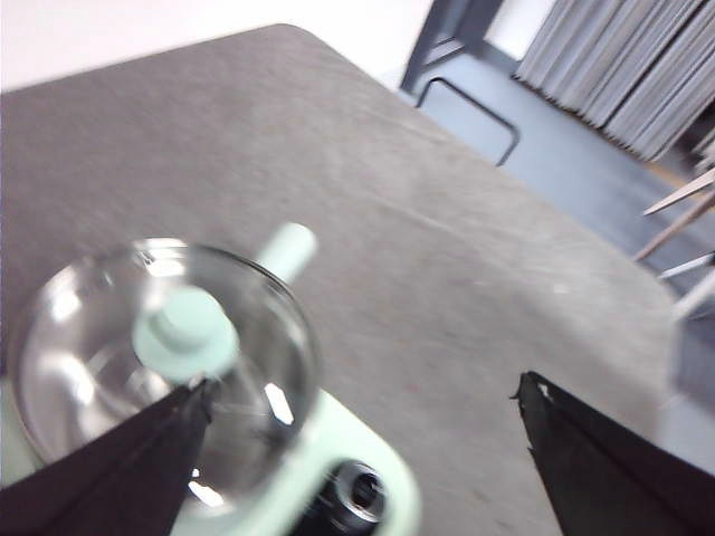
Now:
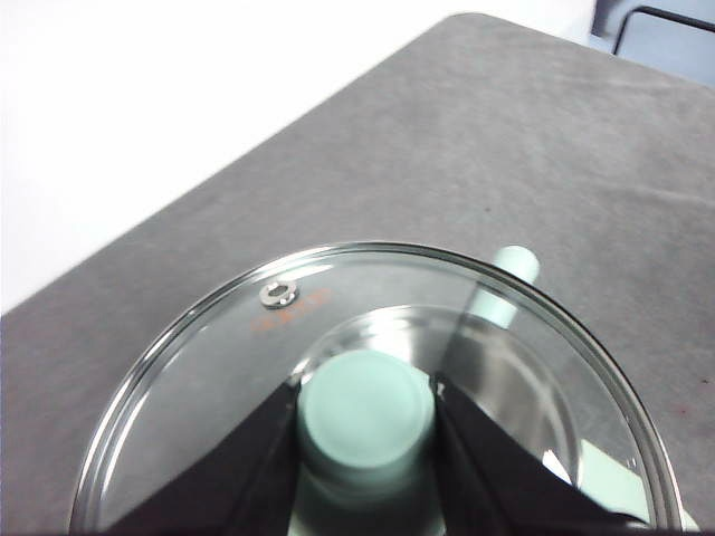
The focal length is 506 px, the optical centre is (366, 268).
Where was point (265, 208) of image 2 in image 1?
[45, 146]
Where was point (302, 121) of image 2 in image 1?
[107, 70]
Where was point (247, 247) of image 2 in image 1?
[14, 181]
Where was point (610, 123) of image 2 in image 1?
[397, 155]
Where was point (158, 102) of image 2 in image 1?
out of view
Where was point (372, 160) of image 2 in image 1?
[179, 129]
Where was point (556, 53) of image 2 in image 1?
[366, 86]
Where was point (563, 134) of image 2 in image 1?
[359, 154]
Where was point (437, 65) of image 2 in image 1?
[260, 62]
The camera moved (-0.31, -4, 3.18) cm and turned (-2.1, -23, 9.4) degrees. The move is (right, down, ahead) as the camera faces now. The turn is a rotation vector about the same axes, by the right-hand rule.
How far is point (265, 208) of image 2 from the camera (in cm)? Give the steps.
In image 1: (45, 146)
Lens distortion: small
Corrected for the turn = (45, 146) rotated by (2.1, 23, -9.4) degrees = (266, 177)
Parallax in y = 177 − 208 = -31 px
Pixels from centre = 177 − 268 = -91 px
Depth = (focal length × move down − pixels from centre × move ahead) / parallax = (506 × (-4) − (-91) × 3.18) / (-31) = (-2024 − (-289.38)) / (-31) = -1734.62 / (-31) = 56.0 cm
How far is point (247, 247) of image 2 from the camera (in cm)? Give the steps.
In image 1: (14, 181)
Lens distortion: small
Corrected for the turn = (14, 181) rotated by (2.1, 23, -9.4) degrees = (250, 212)
Parallax in y = 212 − 247 = -35 px
Pixels from centre = 212 − 268 = -56 px
Depth = (focal length × move down − pixels from centre × move ahead) / parallax = (506 × (-4) − (-56) × 3.18) / (-35) = (-2024 − (-178.08)) / (-35) = -1845.92 / (-35) = 52.7 cm
